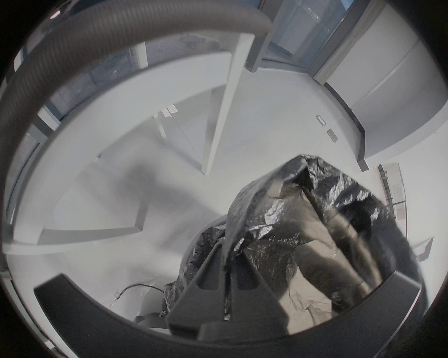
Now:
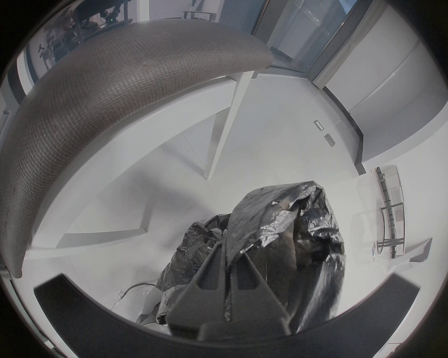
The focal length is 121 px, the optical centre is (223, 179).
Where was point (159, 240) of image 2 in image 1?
[154, 239]
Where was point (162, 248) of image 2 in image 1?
[159, 248]
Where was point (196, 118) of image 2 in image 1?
[184, 92]
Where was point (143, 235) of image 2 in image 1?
[138, 234]
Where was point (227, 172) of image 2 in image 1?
[226, 167]
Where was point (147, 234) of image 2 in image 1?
[142, 232]
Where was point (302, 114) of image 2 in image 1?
[304, 108]
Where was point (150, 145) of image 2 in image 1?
[128, 121]
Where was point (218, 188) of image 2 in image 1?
[217, 183]
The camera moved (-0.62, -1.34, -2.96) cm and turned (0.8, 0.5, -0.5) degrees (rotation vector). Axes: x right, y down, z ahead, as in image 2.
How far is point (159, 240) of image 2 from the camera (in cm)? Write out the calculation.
Same point in image 1: (154, 239)
Lens distortion: too large to triangulate
Depth by eye ≈ 37.7 cm
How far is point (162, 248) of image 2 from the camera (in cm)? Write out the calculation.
Same point in image 1: (159, 248)
Lens distortion: too large to triangulate
Depth by eye ≈ 37.1 cm
